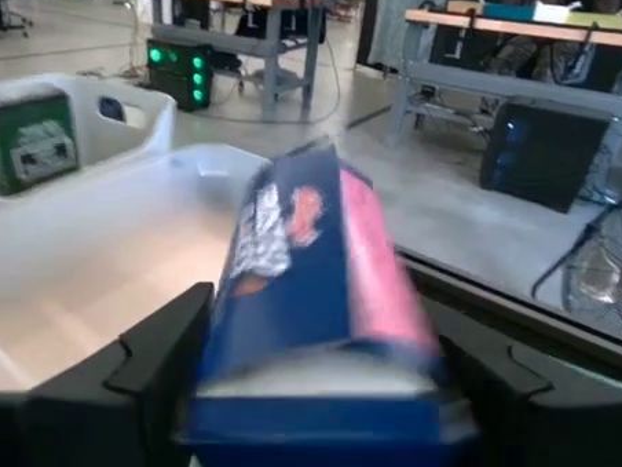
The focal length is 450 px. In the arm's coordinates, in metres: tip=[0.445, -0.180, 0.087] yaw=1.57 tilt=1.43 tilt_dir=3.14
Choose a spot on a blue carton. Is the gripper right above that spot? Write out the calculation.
Blue carton: at (311, 291)
Spot straight below the gripper: (303, 303)
Gap right in the picture ≈ -0.002 m
Gap up in the picture ≈ -0.025 m, ignoring height (the point only appears above the landing spot because of the viewpoint)
Picture right, in the arm's axes = (cos(yaw), sin(yaw)) = (cos(1.57), sin(1.57)) = (0.001, 1.000)
Picture up, in the arm's axes = (-sin(yaw), cos(yaw)) = (-1.000, 0.001)
Move = gap right · picture right + gap up · picture up = -0.002 · (0.001, 1.000) + (-0.025) · (-1.000, 0.001) = (0.025, -0.002) m
New position = tip + move = (0.445, -0.180) + (0.025, -0.002) = (0.470, -0.182) m
Distance to move = √(0.025² + (-0.002)²) = 0.025 m
Lined up (within 0.02 m)? 0.025 ≥ 0.02, so no
